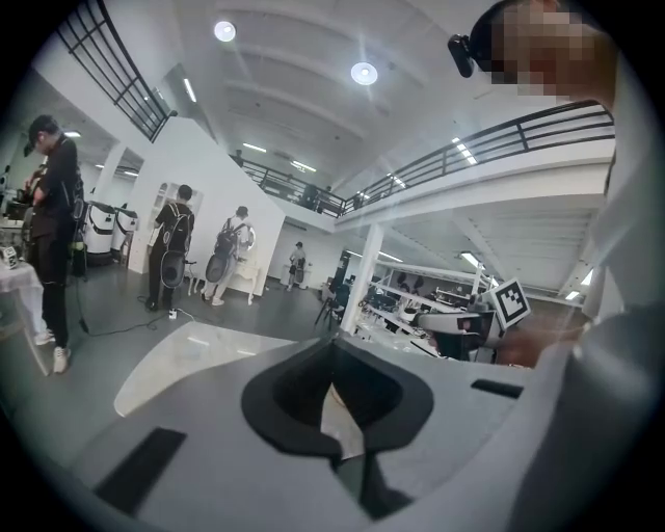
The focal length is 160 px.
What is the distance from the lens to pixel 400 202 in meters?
2.62

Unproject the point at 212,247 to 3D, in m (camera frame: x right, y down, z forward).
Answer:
(-2.522, -0.306, 2.866)

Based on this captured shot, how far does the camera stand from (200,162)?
7.982 ft

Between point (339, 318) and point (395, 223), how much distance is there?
8.291 ft

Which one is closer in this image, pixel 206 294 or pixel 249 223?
pixel 206 294

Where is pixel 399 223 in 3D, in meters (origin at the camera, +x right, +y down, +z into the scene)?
(1.341, -0.753, 2.886)

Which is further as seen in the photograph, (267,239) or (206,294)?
(267,239)

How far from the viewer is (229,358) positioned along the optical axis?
530 mm

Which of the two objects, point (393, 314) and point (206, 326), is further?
point (393, 314)

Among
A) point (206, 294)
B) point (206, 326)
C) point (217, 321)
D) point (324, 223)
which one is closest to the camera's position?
point (206, 326)

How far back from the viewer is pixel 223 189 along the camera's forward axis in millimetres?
2796

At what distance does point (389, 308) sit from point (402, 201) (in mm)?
1918

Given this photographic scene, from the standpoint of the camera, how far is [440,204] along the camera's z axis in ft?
6.26

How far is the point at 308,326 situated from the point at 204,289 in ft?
6.79

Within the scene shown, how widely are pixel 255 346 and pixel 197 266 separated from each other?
3223mm

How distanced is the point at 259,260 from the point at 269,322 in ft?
4.81

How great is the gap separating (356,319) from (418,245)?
278.5cm

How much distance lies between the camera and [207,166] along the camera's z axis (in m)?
2.53

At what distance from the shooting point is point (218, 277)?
229.3cm

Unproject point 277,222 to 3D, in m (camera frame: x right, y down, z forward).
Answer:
(-1.211, -0.899, 3.413)

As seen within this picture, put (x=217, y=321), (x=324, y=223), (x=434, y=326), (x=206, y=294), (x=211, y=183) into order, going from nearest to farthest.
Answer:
(x=434, y=326) < (x=217, y=321) < (x=206, y=294) < (x=211, y=183) < (x=324, y=223)

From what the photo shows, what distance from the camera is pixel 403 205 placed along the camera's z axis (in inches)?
101.68

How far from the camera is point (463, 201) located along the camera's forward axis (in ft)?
5.17
